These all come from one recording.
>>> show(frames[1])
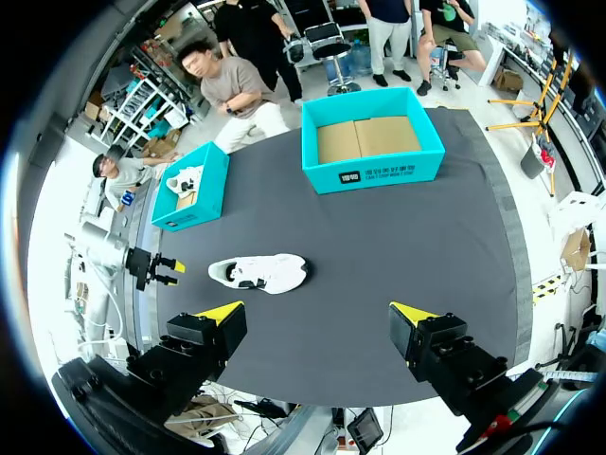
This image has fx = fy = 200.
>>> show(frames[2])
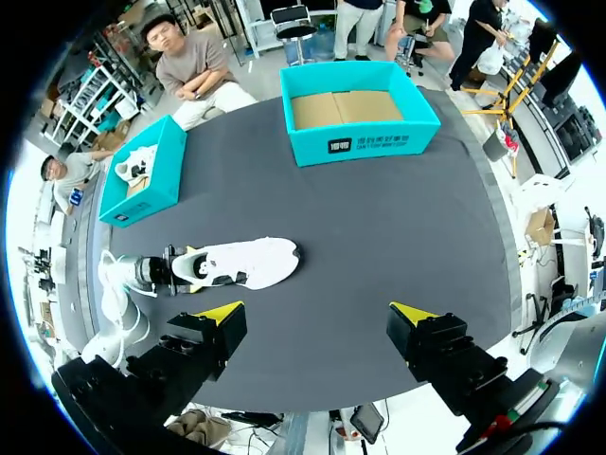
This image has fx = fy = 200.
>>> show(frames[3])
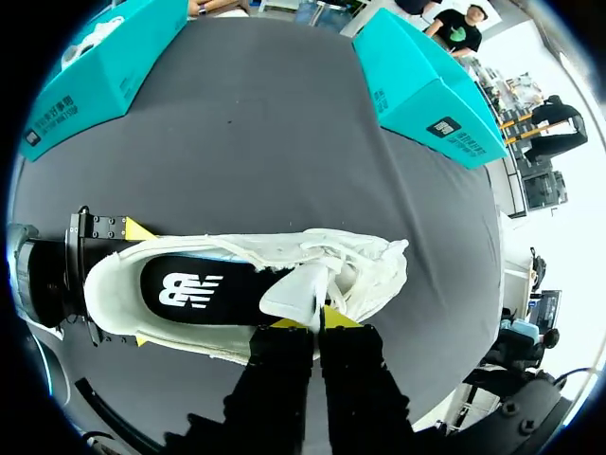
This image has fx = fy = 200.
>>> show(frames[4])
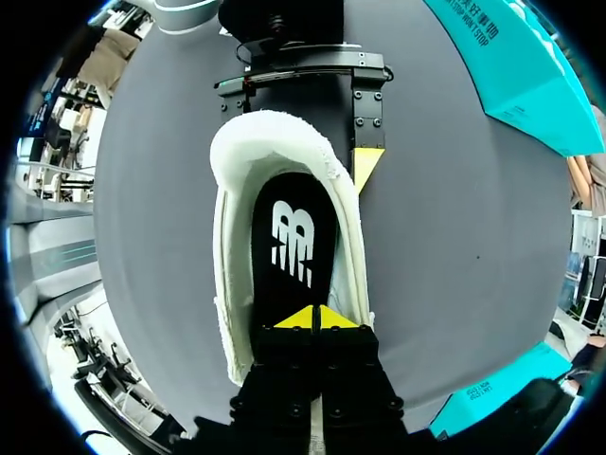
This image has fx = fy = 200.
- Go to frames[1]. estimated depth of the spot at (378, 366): 428 mm
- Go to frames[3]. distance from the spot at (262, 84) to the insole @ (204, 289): 269 mm
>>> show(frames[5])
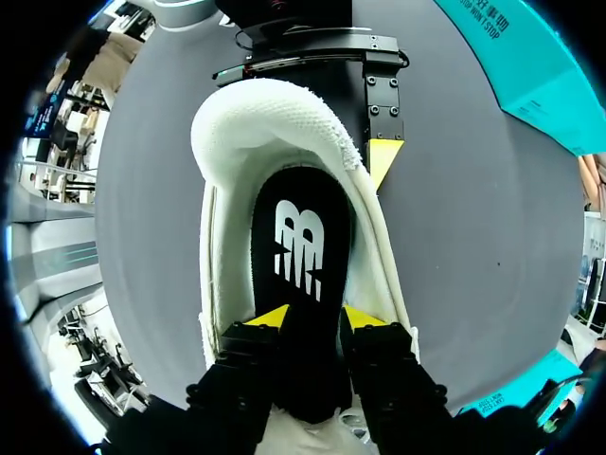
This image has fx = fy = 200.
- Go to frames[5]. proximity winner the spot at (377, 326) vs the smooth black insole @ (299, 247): the spot at (377, 326)
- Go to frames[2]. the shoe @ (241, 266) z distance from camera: 390 mm
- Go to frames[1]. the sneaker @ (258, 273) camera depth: 517 mm
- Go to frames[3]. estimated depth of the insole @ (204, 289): 142 mm
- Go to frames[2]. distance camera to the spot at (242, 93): 976 mm
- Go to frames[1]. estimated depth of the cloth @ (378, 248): 517 mm
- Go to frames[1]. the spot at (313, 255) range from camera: 563 mm
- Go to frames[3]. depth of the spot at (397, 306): 263 mm
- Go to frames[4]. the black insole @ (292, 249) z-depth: 134 mm
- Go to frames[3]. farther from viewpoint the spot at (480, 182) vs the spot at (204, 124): the spot at (480, 182)
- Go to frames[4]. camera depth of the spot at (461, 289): 167 mm
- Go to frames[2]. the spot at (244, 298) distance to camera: 443 mm
